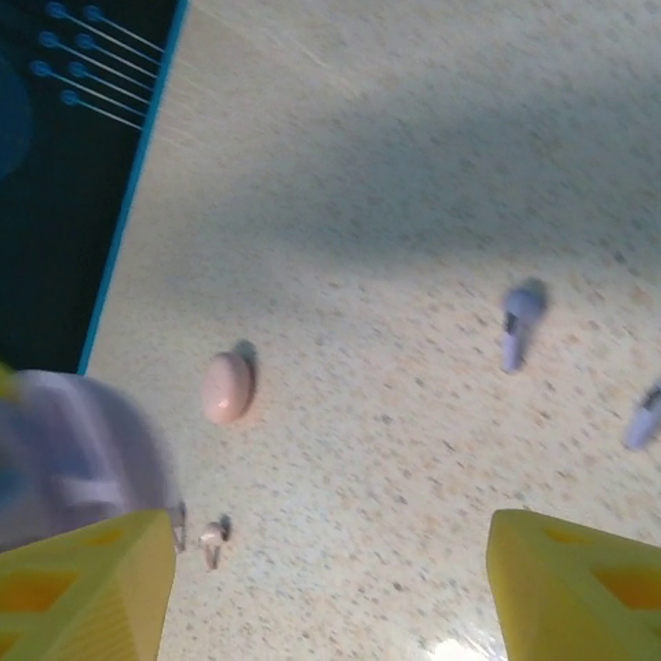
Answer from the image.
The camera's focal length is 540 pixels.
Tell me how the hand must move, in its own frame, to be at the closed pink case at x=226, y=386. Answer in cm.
6.5 centimeters to the left; 11.4 centimeters down; 23.5 centimeters forward
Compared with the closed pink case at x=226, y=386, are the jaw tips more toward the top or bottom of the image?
Bottom
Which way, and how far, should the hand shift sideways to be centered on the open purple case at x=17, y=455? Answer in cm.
5.4 centimeters to the left
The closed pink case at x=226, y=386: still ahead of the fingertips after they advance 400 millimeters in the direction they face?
No
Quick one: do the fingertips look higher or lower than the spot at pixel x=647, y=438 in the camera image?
Lower
